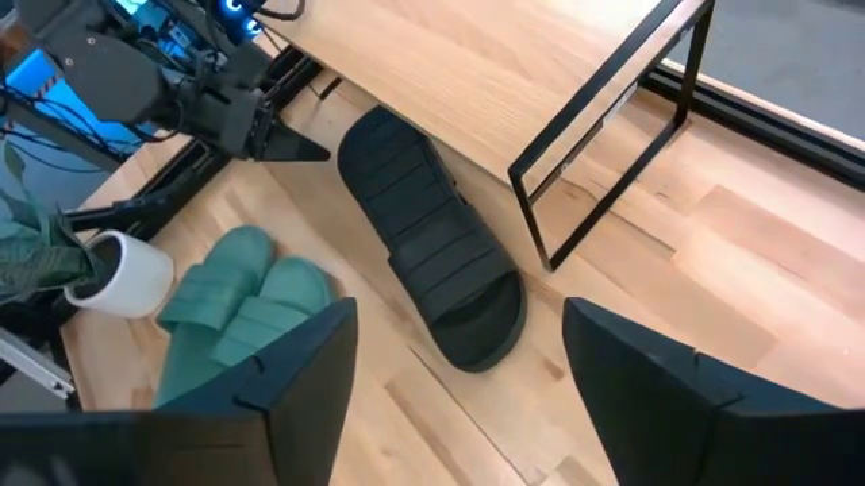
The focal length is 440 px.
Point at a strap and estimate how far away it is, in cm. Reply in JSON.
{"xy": [452, 261], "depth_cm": 40.6}
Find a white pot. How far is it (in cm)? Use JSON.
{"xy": [130, 297], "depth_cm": 54.1}
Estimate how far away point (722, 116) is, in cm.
41.7
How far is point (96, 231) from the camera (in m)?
0.572
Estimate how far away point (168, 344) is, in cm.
54.6
